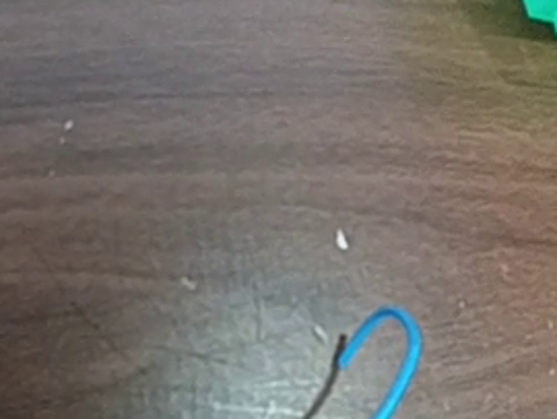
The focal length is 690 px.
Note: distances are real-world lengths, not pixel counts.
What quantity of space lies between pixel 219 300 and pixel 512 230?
82mm

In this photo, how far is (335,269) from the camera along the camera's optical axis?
0.537 feet

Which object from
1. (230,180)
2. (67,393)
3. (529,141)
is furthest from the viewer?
(529,141)

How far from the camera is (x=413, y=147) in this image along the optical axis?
18.3cm

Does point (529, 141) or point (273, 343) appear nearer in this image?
point (273, 343)

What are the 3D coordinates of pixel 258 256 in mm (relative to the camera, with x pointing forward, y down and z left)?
(160, 11, 5)

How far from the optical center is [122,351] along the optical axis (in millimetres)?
144

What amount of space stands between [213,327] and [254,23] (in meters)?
0.086

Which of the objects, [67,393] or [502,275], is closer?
[67,393]

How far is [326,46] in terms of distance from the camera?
19.1cm

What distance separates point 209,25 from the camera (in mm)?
185

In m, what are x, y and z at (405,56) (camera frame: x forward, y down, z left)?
(0.196, -0.044, -0.037)

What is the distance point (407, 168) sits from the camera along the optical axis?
18.0cm

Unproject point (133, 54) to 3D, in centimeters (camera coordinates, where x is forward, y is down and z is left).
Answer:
(17.6, -4.1, 3.7)

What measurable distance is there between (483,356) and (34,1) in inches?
5.88

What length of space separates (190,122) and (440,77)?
75 millimetres

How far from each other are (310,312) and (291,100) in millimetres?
57

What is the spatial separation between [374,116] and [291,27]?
0.034 meters

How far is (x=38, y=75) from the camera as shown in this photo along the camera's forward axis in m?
0.167

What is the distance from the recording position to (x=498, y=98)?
19.8cm

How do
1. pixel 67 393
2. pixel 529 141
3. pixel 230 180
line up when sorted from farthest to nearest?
pixel 529 141 → pixel 230 180 → pixel 67 393

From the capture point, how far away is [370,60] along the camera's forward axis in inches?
7.57
